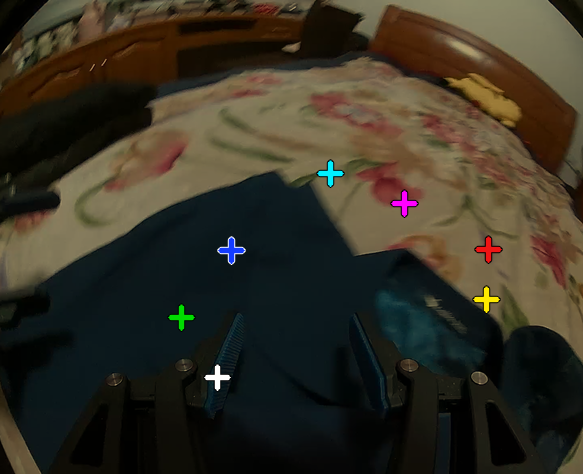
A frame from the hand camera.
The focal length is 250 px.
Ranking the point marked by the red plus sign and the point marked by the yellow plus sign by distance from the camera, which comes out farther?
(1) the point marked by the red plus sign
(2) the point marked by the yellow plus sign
1
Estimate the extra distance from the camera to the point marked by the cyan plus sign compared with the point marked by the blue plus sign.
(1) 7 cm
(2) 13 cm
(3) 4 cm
2
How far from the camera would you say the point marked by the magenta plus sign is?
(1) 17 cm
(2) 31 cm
2
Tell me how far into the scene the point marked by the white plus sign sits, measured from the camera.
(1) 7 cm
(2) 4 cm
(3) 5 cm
1
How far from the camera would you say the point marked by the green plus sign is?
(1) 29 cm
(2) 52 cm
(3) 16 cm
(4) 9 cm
3
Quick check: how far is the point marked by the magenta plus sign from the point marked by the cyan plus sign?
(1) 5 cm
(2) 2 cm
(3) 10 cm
3
